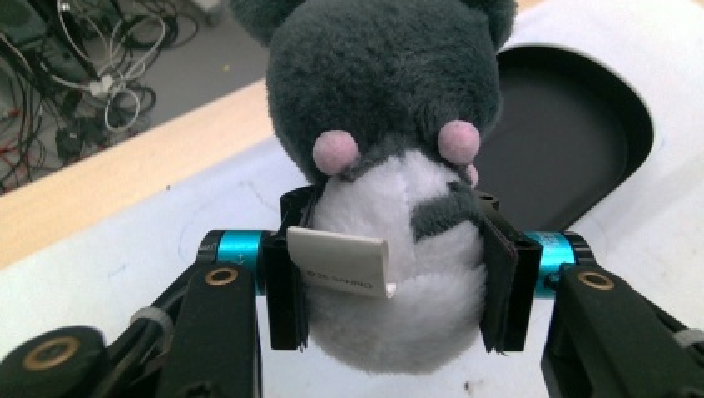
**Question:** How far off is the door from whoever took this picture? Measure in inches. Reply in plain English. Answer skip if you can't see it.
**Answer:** skip

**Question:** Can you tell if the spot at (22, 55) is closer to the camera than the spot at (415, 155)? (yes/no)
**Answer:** no

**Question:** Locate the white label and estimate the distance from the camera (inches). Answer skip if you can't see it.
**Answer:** (343, 263), 2.3in

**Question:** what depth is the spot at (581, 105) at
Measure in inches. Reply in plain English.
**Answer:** 13.4in.

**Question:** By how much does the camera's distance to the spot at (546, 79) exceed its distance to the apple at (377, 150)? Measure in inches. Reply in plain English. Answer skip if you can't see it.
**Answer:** skip

